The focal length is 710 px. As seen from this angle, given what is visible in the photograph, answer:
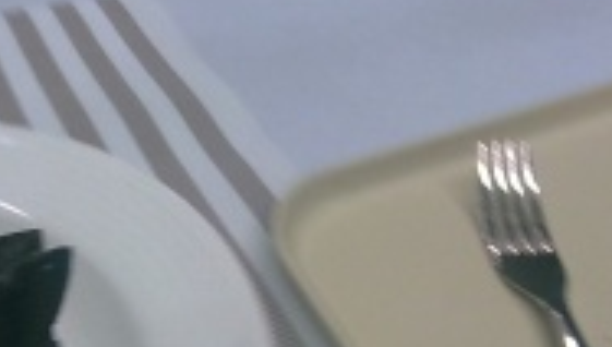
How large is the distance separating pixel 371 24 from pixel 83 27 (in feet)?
0.467

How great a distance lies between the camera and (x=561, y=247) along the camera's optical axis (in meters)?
0.250

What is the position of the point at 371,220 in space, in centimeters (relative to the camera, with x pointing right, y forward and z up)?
(2.3, 25.3, -1.7)

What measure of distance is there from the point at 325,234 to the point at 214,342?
8.0cm

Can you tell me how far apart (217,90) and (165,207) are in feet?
0.393

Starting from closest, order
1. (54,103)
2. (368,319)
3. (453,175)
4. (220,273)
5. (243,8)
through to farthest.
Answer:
(220,273) < (368,319) < (453,175) < (54,103) < (243,8)

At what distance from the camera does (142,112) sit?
30.0 centimetres

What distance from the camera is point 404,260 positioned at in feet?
0.786

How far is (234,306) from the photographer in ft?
0.592

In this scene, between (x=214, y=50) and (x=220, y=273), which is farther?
(x=214, y=50)

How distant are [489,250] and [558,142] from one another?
7.7cm

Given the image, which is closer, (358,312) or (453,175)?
(358,312)

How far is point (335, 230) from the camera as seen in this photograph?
24.8 cm

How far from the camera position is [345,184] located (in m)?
0.259

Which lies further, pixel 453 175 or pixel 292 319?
pixel 453 175

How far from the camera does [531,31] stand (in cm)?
37.9

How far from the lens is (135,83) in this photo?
12.50 inches

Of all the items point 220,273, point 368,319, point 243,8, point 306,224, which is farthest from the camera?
point 243,8

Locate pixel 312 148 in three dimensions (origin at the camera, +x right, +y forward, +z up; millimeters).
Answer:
(3, 289, 9)

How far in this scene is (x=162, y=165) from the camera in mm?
276

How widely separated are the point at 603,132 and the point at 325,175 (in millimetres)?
132

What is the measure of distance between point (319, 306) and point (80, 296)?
6.8cm

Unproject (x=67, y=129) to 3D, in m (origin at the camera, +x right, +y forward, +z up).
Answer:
(-0.096, 0.288, 0.017)
